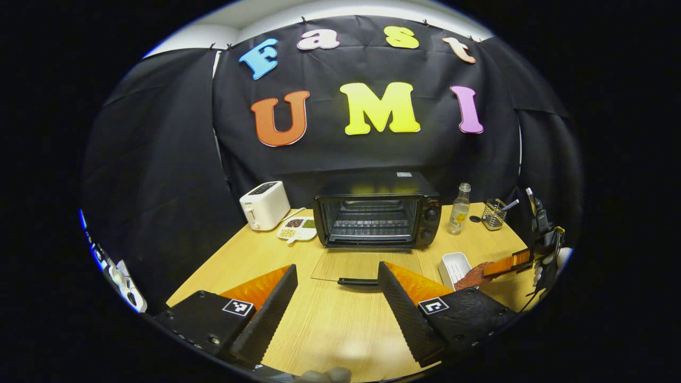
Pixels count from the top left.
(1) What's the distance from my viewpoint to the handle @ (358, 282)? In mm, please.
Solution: 326 millimeters
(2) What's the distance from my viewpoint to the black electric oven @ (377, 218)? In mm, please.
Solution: 540 millimeters
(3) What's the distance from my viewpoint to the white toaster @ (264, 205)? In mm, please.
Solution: 574 millimeters
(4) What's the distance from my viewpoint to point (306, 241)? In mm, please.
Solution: 537 millimeters
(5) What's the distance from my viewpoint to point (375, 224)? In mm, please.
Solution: 513 millimeters
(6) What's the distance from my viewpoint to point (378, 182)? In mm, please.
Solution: 478 millimeters
